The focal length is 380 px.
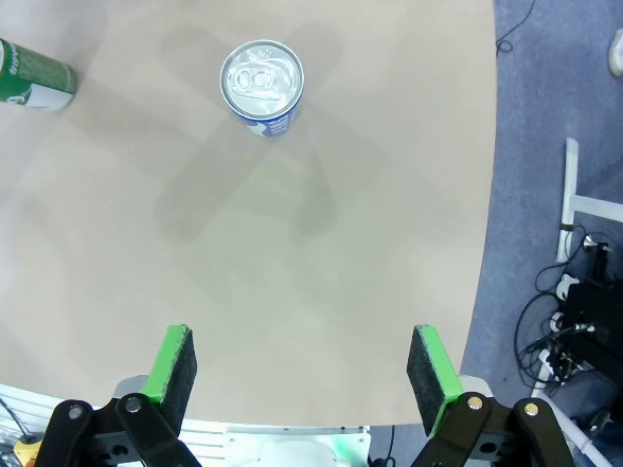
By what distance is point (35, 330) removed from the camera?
0.378 m

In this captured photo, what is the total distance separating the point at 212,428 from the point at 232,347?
270mm

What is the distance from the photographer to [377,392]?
0.422 meters

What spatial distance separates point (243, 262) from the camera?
38.2cm

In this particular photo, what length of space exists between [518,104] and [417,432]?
55.78 inches

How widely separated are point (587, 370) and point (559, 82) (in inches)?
51.40

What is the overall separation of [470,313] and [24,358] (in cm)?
56.0

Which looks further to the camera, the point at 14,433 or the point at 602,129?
the point at 602,129

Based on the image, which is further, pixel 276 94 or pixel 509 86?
pixel 509 86

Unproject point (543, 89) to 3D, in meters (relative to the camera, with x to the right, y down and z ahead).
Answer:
(0.924, -0.580, 1.274)

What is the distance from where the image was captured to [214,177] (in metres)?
0.365

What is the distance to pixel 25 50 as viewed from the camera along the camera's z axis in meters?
0.237

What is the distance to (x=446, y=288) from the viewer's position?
1.323 feet

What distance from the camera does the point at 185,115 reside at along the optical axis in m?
0.352

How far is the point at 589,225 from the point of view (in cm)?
138.1

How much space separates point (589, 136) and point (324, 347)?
1.588 m

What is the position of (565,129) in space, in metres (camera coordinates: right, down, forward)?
(1.040, -0.432, 1.306)

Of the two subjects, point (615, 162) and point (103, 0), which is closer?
point (103, 0)

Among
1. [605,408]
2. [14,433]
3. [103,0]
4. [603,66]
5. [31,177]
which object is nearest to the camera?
[103,0]

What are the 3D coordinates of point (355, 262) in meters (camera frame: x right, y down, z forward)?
(0.045, 0.029, 0.390)

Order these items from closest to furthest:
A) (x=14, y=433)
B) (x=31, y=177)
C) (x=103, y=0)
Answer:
(x=103, y=0) → (x=31, y=177) → (x=14, y=433)

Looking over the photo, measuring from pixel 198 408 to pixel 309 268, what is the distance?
21.6 centimetres

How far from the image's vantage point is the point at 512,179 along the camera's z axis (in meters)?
1.330
